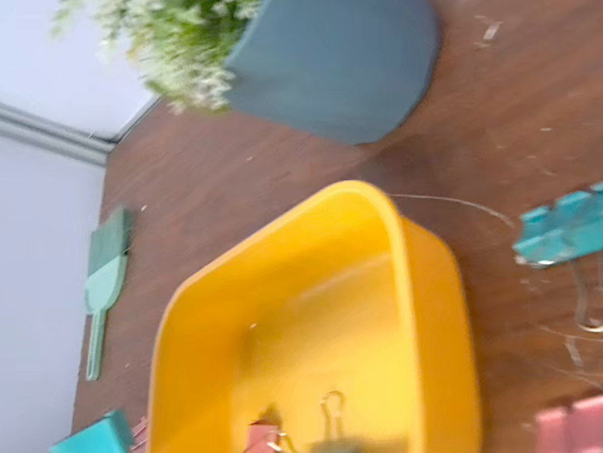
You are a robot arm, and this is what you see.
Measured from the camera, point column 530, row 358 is 22.3 cm away.
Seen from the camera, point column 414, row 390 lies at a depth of 19.2 cm.
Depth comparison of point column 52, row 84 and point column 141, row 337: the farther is point column 52, row 84.
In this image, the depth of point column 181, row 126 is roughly 65.3 cm.
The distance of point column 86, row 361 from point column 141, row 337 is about 18.7 cm.
